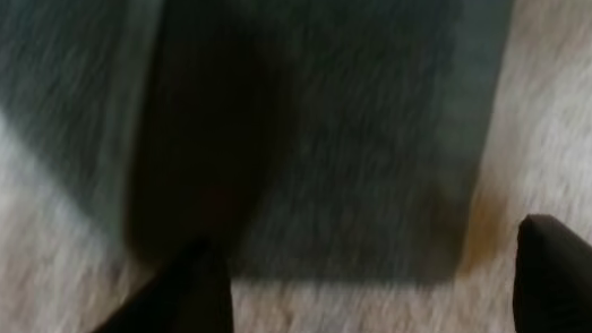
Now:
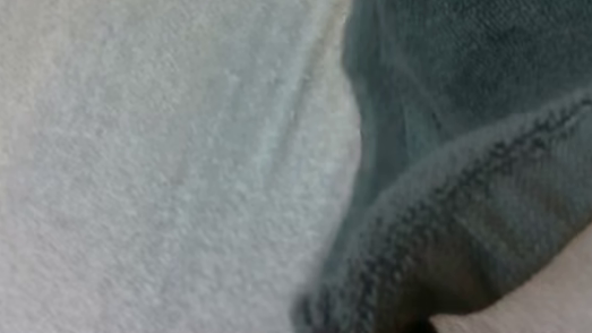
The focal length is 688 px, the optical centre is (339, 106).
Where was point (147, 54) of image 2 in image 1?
out of view
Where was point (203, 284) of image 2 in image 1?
out of view
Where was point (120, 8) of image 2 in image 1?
out of view
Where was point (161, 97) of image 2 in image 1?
out of view
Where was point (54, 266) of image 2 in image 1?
out of view
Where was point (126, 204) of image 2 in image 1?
out of view
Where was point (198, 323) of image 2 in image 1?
out of view
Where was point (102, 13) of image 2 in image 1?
out of view
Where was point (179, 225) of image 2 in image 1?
out of view
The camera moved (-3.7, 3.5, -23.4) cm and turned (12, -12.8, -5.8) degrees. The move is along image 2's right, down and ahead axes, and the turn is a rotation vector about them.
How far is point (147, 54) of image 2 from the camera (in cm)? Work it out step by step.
Same point in image 1: out of view, so can't triangulate
Depth: about 47.2 cm
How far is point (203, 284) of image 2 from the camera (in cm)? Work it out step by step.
Same point in image 1: out of view, so can't triangulate
Depth: about 44.1 cm
